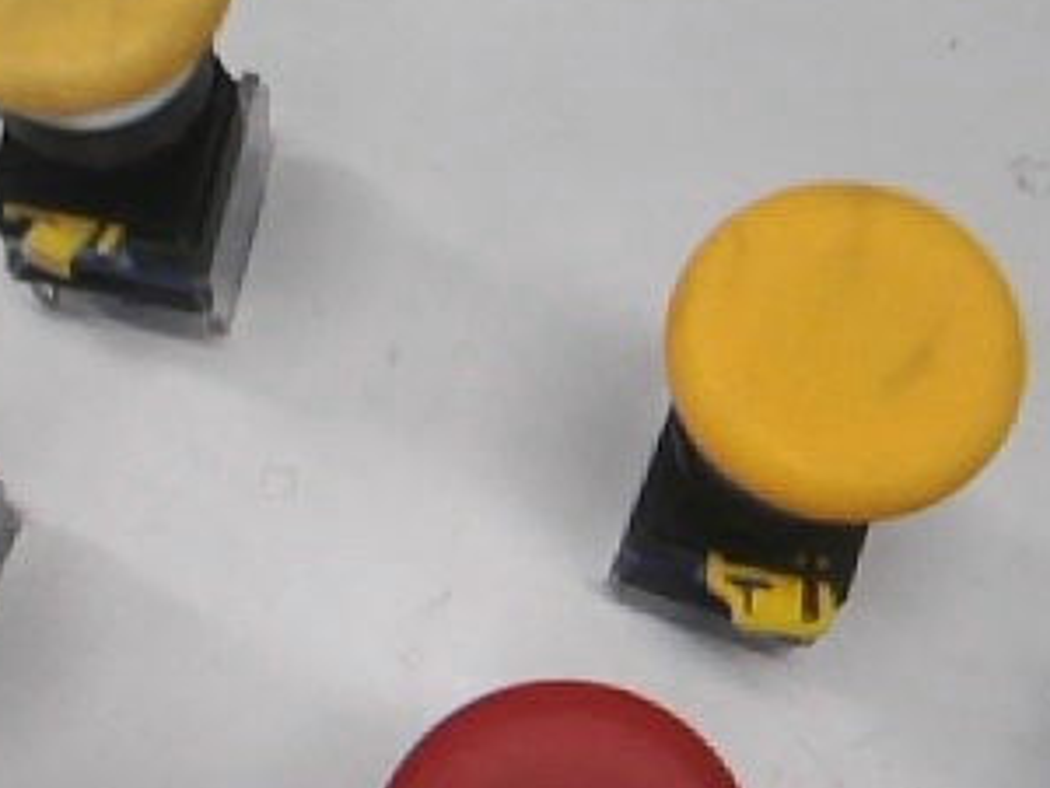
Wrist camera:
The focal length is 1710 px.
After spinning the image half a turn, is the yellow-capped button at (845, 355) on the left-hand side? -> Yes.
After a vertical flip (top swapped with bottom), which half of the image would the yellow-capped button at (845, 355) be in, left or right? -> Right.
